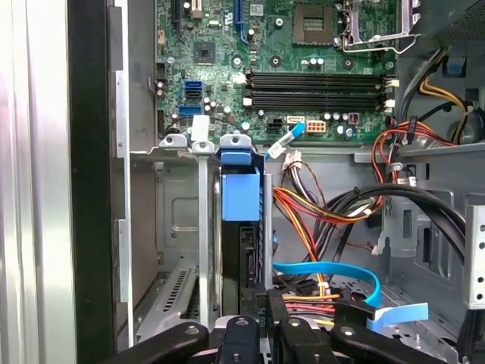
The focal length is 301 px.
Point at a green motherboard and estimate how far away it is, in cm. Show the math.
Location: (303, 45)
Opposite edges: (156, 71), (392, 71)
Size in the image = 392 - 156 = 236 px
Real size ~ 24.0 cm
Depth = focal length * real size / size in the image = 301 * 24.0 / 236 = 30.6 cm
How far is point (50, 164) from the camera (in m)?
0.317
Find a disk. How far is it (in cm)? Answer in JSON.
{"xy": [241, 193], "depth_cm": 16.8}
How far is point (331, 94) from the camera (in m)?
0.300
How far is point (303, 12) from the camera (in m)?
0.299
